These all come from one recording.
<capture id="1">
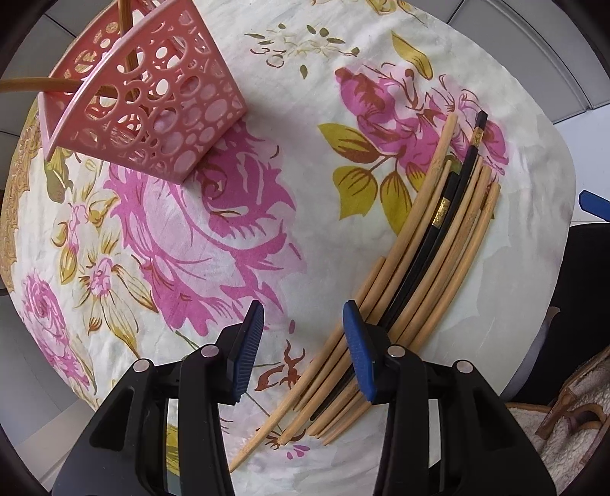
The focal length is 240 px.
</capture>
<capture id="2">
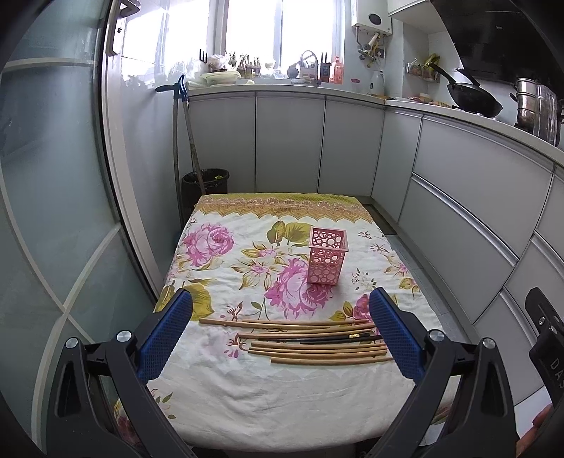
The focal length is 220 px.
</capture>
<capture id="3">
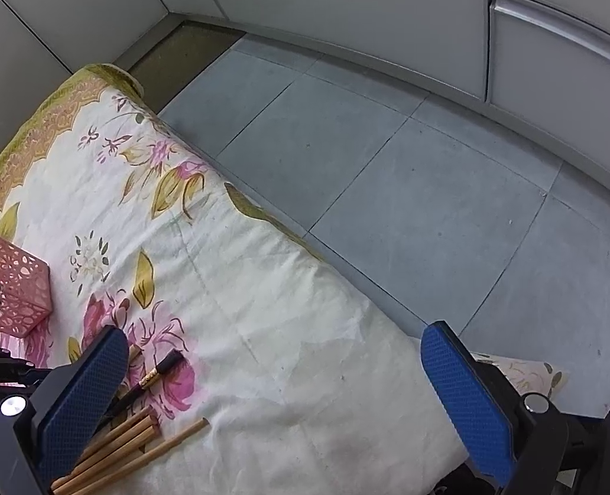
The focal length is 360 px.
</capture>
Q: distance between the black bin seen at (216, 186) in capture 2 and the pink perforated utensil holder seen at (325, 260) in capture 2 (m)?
0.775 meters
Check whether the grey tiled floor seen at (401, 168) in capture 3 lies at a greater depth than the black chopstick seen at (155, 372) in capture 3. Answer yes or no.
yes
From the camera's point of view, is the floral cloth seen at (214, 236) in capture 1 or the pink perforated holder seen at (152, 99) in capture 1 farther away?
the floral cloth
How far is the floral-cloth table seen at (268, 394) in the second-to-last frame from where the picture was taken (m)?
0.253 meters
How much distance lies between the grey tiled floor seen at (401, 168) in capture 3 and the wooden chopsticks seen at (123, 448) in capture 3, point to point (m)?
0.575 meters
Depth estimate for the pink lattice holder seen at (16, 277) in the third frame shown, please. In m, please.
0.276 meters
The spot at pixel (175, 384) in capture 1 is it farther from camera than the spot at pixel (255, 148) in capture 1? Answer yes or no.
no
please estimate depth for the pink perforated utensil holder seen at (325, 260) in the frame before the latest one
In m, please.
0.425 meters
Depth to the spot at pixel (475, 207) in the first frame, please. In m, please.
0.125 meters
